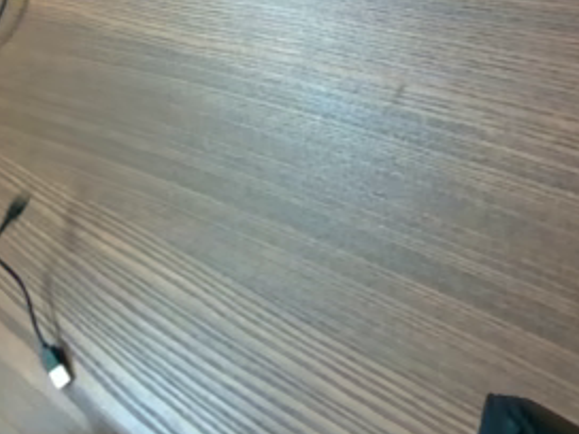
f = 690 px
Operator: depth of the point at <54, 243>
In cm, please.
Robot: About 49.7 cm from the camera.
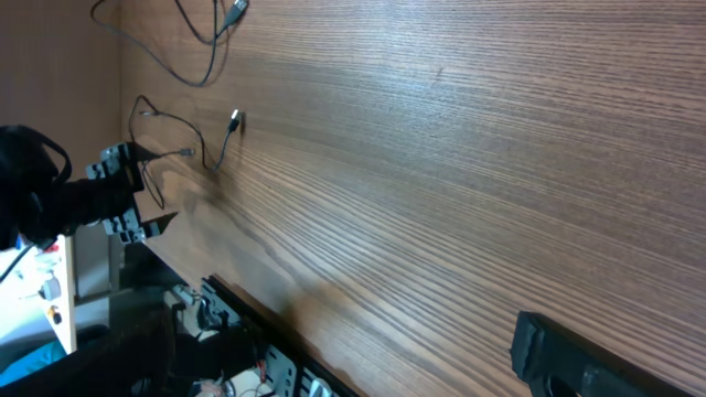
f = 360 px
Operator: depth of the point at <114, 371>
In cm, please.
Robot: About 7.1 cm from the camera.
